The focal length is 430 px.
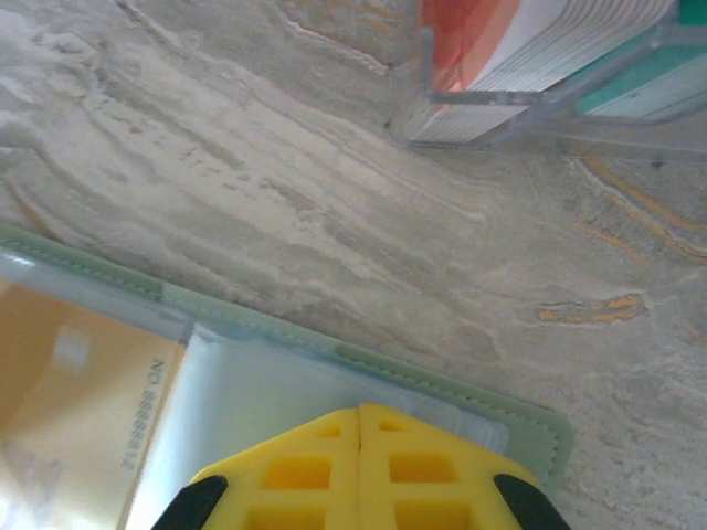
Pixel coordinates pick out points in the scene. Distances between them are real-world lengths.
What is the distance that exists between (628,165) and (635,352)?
43 millimetres

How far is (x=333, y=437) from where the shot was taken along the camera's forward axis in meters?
0.08

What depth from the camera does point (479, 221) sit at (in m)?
0.10

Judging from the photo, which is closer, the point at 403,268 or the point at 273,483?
the point at 273,483

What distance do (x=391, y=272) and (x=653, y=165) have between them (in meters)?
0.06

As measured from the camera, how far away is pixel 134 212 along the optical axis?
0.350 ft

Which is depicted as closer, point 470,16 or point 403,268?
point 470,16

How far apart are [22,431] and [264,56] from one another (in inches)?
4.09

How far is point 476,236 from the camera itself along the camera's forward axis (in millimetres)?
100

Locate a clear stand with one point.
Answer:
(443, 109)

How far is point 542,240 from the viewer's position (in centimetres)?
9.9

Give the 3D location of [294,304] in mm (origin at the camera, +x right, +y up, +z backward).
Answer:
(-15, -9, -104)

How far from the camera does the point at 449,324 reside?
10.1 centimetres

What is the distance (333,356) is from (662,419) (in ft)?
0.25

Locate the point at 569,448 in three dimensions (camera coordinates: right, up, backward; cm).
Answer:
(5.0, -4.3, -9.9)

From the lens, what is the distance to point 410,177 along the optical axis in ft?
0.33

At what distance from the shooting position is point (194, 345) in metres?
0.10
